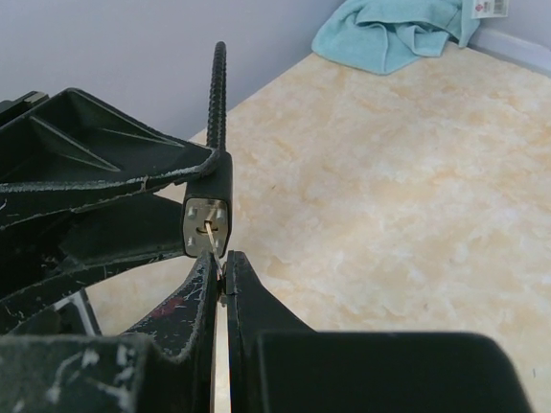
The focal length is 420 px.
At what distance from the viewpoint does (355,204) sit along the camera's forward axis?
0.561m

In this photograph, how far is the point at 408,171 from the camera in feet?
1.873

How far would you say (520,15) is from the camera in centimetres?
62.7

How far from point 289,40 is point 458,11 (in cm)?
29.3

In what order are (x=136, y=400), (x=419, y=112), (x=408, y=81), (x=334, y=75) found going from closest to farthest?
(x=136, y=400) → (x=419, y=112) → (x=408, y=81) → (x=334, y=75)

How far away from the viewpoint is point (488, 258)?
1.557ft

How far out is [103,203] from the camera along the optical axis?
0.147 metres

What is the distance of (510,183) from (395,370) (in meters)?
0.559

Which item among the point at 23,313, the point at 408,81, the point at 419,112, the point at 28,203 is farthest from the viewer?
the point at 408,81

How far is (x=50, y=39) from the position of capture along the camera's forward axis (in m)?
0.557

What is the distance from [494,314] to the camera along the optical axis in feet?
1.439

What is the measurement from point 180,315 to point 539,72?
695 millimetres

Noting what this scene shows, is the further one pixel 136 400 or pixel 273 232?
pixel 273 232

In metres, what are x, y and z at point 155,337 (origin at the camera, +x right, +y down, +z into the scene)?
(-0.022, 0.024, 0.073)

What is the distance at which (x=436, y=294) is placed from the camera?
464mm

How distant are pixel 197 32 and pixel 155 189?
2.007 feet

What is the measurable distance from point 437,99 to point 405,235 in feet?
0.791

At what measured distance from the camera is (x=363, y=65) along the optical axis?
717 mm

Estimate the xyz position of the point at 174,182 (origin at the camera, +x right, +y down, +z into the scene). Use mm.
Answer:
(-37, -9, 149)

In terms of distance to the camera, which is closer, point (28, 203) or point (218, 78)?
point (28, 203)

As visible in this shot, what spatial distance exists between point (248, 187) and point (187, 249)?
1.549 ft

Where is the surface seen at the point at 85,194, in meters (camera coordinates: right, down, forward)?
(-0.068, -0.004, 0.143)

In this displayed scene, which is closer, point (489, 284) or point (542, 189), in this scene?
point (489, 284)
